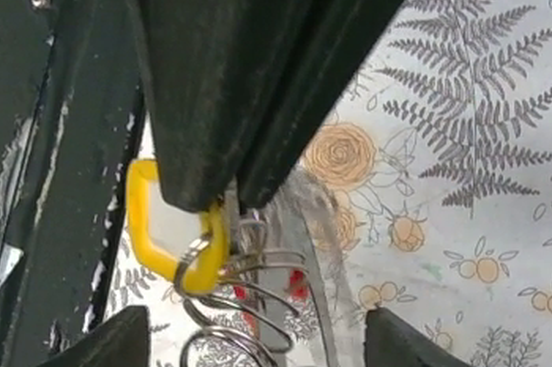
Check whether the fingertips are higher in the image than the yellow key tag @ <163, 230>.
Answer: No.
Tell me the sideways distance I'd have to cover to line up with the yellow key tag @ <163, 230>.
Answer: Just about 0.016 meters to the left.
